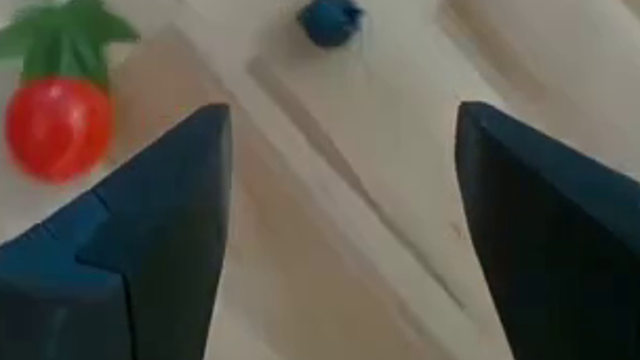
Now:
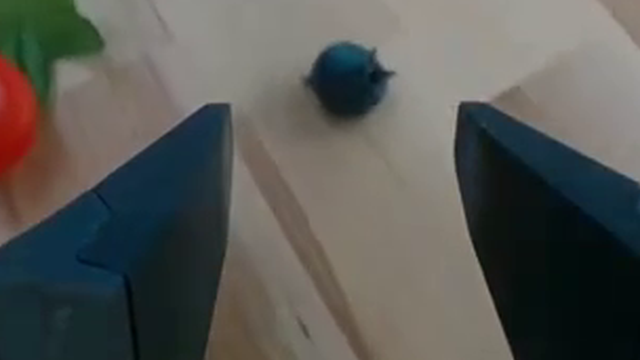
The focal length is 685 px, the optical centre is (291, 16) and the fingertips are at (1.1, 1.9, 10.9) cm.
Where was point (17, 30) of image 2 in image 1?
[68, 37]
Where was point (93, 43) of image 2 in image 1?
[129, 35]
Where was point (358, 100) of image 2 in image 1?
[342, 31]
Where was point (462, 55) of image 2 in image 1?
out of view
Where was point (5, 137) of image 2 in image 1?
[95, 134]
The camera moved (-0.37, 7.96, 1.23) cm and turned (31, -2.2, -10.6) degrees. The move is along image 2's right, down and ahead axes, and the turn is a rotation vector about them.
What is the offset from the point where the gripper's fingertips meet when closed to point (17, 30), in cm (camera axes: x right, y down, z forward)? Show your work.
Match in image 1: (68, 37)
Lens distortion: small
With the camera's turn undone = (68, 37) rotated by (-31, 2.2, 10.6) degrees = (25, 400)
Parallax in y = 400 − 30 = 370 px
Pixels from centre = 400 − 16 = 384 px
Depth = (focal length × move down − pixels from centre × move ahead) ÷ parallax = (685 × 7.96 − 384 × 1.23) ÷ 370 = (5452.6 − 472.32) ÷ 370 = 4980.28 ÷ 370 = 13.5 cm
Right of the camera = (x − centre x) × depth ÷ focal length = (17 − 291) × 13.5 ÷ 685 = -5.4 cm
Down from the camera = (y − centre y) × depth ÷ focal length = (30 − 16) × 13.5 ÷ 685 = 0.3 cm
Offset = (right, down, depth) − fingertips = (-5.4, 0.3, 13.5) − (1.1, 1.9, 10.9) = (-6.5, -1.6, 2.6) cm
Between the fingers? no
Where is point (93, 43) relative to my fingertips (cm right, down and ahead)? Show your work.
Match in image 1: (129, 35)
Lens distortion: small
With the camera's turn undone = (129, 35) rotated by (-31, 2.2, 10.6) degrees = (93, 413)
Parallax in y = 413 − 43 = 370 px
Pixels from centre = 413 − 16 = 397 px
Depth = (focal length × move down − pixels from centre × move ahead) ÷ parallax = (685 × 7.96 − 397 × 1.23) ÷ 370 = (5452.6 − 488.31) ÷ 370 = 4964.29 ÷ 370 = 13.4 cm
Right of the camera = (x − centre x) × depth ÷ focal length = (93 − 291) × 13.4 ÷ 685 = -3.9 cm
Down from the camera = (y − centre y) × depth ÷ focal length = (43 − 16) × 13.4 ÷ 685 = 0.5 cm
Offset = (right, down, depth) − fingertips = (-3.9, 0.5, 13.4) − (1.1, 1.9, 10.9) = (-5.0, -1.4, 2.5) cm
Between the fingers? no
